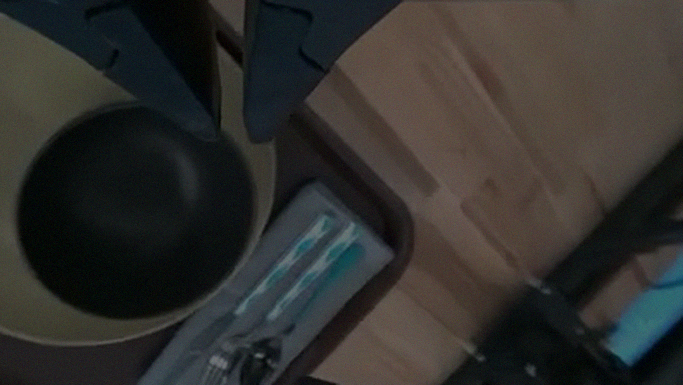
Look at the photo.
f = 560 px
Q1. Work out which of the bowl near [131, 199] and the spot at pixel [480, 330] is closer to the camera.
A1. the bowl near [131, 199]

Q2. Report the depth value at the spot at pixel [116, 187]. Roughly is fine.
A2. 38 cm

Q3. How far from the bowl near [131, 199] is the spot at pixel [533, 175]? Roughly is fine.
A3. 42 cm

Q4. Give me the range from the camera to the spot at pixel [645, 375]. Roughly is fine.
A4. 82 cm

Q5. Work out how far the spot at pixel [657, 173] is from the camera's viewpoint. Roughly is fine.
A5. 71 cm

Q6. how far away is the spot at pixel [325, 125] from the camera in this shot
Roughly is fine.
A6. 45 cm

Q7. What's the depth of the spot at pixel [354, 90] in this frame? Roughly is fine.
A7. 47 cm

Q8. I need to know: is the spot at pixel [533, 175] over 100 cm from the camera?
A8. no

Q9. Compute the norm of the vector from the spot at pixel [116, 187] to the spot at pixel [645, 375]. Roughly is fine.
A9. 77 cm

